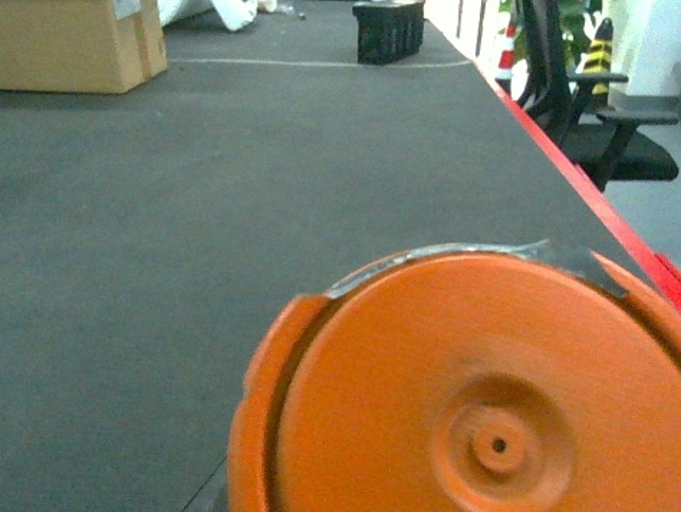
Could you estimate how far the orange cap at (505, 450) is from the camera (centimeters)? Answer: roughly 6.6 cm
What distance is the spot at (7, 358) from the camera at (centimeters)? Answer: roughly 45.6 cm
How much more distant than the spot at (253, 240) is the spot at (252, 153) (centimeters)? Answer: roughly 28.1 cm
